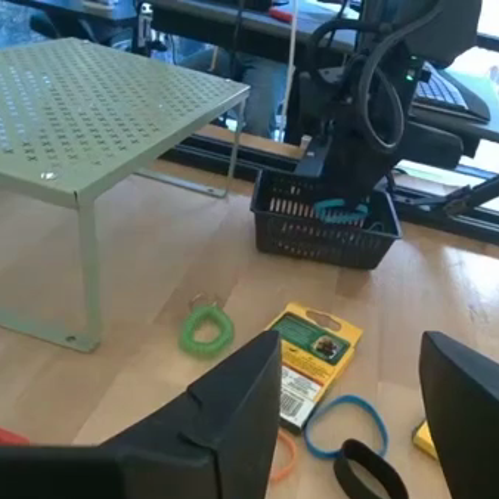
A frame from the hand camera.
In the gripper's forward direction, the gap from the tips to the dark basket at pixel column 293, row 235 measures 36.9 cm.
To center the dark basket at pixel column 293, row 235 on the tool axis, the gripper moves 2.4 cm left and 7.6 cm down.
